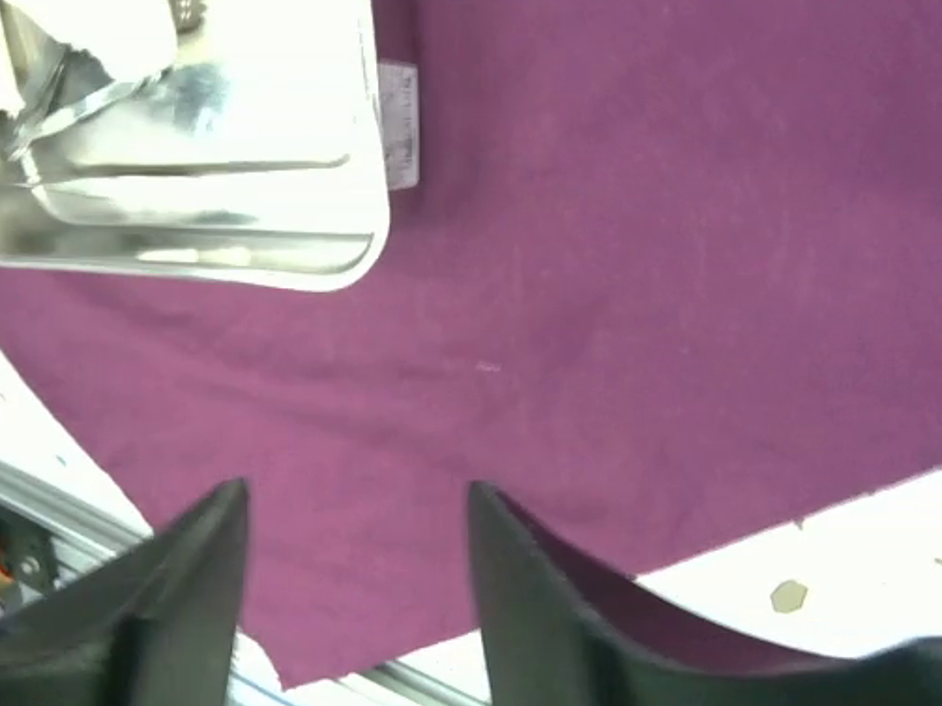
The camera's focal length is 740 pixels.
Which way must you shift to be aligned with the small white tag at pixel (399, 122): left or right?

right

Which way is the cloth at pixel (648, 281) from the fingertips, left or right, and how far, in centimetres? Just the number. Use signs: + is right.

+9.8

